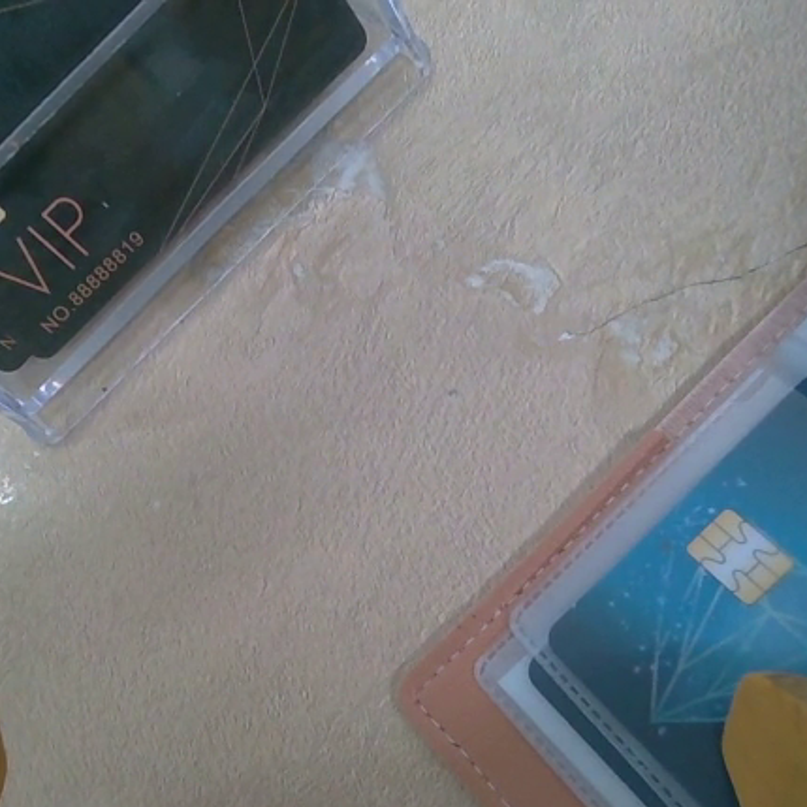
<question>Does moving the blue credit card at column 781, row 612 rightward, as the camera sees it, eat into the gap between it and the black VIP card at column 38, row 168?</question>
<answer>No</answer>
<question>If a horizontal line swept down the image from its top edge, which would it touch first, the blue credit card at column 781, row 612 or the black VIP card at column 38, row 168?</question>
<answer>The black VIP card</answer>
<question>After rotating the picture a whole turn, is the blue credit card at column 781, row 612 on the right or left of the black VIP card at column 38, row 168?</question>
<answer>Right</answer>
